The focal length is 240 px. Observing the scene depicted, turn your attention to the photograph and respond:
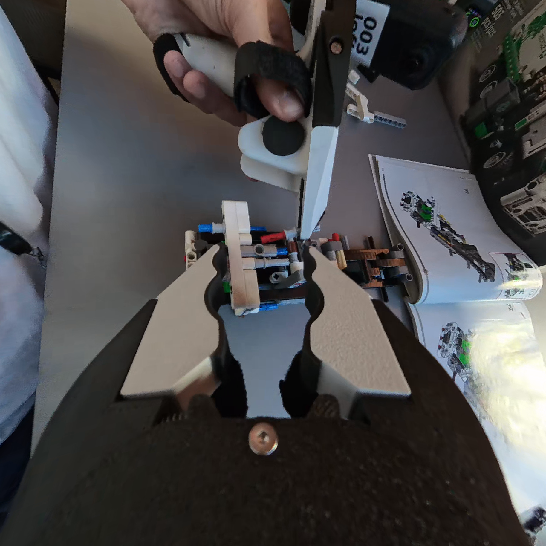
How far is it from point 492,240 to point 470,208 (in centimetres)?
5.3

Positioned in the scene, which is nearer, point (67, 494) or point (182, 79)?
point (67, 494)

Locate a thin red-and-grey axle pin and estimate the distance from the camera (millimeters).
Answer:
(275,235), 163 millimeters

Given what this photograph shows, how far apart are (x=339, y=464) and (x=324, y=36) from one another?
0.181 m

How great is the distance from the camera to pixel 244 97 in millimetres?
139

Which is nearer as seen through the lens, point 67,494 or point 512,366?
point 67,494

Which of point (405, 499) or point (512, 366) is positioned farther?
point (512, 366)

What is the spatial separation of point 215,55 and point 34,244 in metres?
0.180

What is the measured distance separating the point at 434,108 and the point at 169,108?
0.394 meters

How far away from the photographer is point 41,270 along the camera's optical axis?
17.1 cm

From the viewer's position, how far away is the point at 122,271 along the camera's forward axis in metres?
0.183

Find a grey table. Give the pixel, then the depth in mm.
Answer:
[142,178], 209 mm

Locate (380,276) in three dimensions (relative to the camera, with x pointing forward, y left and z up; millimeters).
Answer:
(247, -109, -4)

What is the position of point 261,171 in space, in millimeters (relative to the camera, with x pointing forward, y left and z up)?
(176, 9, 74)

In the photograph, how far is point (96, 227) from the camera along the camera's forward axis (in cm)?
18.6

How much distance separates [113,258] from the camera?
0.183 m

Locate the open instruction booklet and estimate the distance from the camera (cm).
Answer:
(446,234), 28.5 cm

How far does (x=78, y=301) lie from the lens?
16.8 cm

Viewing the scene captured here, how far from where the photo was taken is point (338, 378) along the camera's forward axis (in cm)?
6.6

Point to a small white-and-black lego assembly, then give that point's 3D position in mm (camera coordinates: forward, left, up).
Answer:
(254, 265), at (150, 12, 5)

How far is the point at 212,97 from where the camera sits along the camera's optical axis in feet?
0.547

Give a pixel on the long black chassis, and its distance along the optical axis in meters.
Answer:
(369, 262), 0.236 meters
